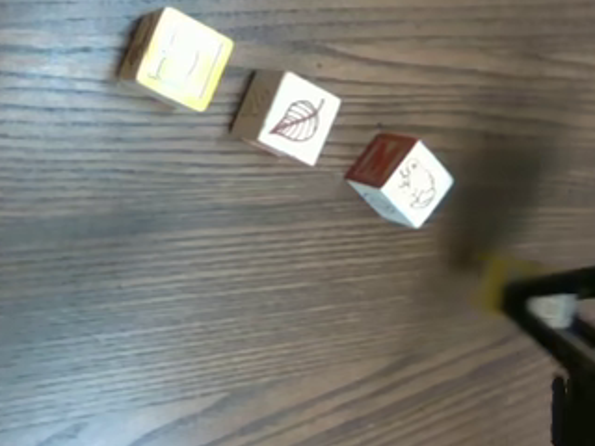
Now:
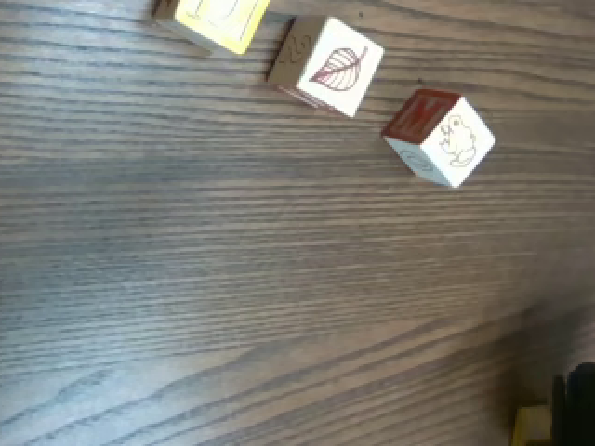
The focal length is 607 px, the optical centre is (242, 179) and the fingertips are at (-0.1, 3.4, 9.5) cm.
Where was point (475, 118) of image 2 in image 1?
[432, 160]
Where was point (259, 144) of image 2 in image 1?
[226, 193]
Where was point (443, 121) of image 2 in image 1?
[402, 164]
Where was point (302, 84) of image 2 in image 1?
[262, 136]
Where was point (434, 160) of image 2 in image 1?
[395, 203]
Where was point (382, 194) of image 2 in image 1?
[348, 235]
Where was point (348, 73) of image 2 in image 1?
[307, 124]
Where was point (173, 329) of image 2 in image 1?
[148, 379]
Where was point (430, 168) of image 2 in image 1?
[392, 210]
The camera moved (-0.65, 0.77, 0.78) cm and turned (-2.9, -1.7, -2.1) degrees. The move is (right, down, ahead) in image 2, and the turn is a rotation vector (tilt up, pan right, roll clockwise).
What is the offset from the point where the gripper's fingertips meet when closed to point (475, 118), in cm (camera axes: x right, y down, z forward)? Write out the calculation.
Match in image 1: (432, 160)
Lens distortion: small
With the camera's turn undone = (432, 160) rotated by (2.9, 1.7, 2.1) degrees = (454, 136)
Parallax in x = 454 - 475 = -21 px
Pixels from centre = 454 - 242 = 212 px
Depth = (focal length * move right - pixels from centre * move ahead) / parallax = (607 * (-0.65) - 212 * 0.78) / (-21) = (-394.55 - 165.36) / (-21) = -559.91 / (-21) = 26.7 cm
Right of the camera = (x - centre x) * depth / focal length = (475 - 242) * 26.7 / 607 = 10.2 cm
Down from the camera = (y - centre y) * depth / focal length = (118 - 179) * 26.7 / 607 = -2.7 cm
Offset = (right, down, depth) - fingertips = (10.2, -2.7, 26.7) - (-0.1, 3.4, 9.5) = (10.3, -6.1, 17.2) cm
If I closed now, would that point be between the fingertips? no
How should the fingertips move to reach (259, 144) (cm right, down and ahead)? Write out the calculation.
Match in image 1: (226, 193)
Lens distortion: small
With the camera's turn undone = (226, 193) rotated by (2.9, 1.7, 2.1) degrees = (244, 162)
Parallax in y = 162 - 144 = 18 px
Pixels from centre = 162 - 179 = -17 px
Depth = (focal length * move down - pixels from centre * move ahead) / parallax = (607 * 0.77 - (-17) * 0.78) / 18 = (467.39 - (-13.26)) / 18 = 480.65 / 18 = 26.7 cm
Right of the camera = (x - centre x) * depth / focal length = (259 - 242) * 26.7 / 607 = 0.7 cm
Down from the camera = (y - centre y) * depth / focal length = (144 - 179) * 26.7 / 607 = -1.5 cm
Offset = (right, down, depth) - fingertips = (0.7, -1.5, 26.7) - (-0.1, 3.4, 9.5) = (0.8, -4.9, 17.2) cm
If I closed now, would that point be between the fingertips? no
